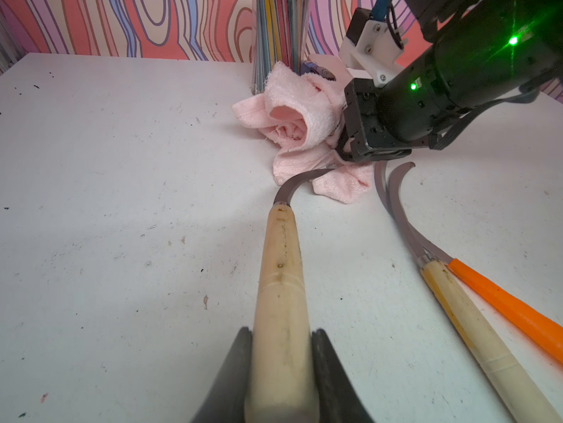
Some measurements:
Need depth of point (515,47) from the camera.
Around 14.3 cm.
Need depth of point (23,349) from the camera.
Around 16.4 cm.
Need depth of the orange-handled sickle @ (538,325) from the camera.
Around 20.4 cm.
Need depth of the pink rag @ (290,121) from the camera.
Around 27.3 cm.
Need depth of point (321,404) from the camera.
Around 5.9 cm.
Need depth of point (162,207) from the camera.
Around 24.9 cm.
